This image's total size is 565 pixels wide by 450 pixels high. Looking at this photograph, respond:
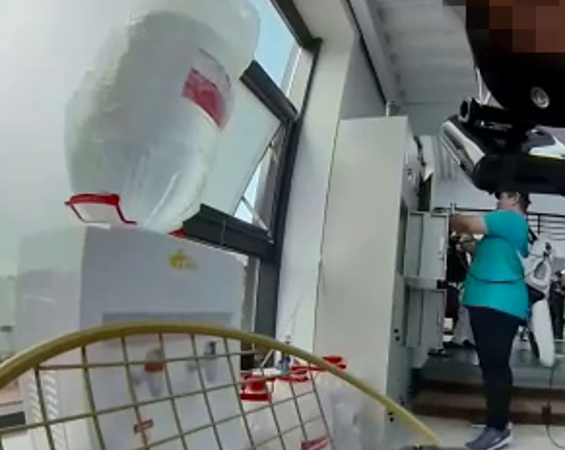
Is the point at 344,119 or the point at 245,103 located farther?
the point at 344,119

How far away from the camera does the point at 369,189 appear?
61.08 inches

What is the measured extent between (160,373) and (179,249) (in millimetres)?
169

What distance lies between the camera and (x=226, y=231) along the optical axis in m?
1.43

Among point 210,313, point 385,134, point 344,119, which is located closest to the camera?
point 210,313

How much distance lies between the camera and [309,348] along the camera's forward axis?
148.0cm

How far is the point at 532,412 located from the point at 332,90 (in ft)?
8.28

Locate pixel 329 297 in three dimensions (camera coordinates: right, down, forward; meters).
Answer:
(0.227, 0.372, 1.506)

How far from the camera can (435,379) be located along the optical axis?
5.939ft

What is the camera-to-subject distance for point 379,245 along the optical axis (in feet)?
4.71

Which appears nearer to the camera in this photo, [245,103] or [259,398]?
[259,398]

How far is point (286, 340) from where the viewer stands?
1.57m

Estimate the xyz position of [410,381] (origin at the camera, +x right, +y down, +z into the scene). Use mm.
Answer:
(856, 1116, 1767)

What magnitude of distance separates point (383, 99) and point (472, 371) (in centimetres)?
263.2

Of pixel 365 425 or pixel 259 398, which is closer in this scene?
pixel 259 398

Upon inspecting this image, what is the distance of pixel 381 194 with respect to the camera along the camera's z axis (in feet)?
4.95

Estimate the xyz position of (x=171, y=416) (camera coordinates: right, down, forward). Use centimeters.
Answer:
(-19.3, 27.4, 41.9)

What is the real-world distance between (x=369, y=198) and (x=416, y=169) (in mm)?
575

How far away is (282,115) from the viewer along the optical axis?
1832mm

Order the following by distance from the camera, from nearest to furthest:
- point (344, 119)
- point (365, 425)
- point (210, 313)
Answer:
1. point (210, 313)
2. point (365, 425)
3. point (344, 119)

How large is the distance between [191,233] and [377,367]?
40.76 inches

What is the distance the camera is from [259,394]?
2.592 feet

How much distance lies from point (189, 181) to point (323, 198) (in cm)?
119.8
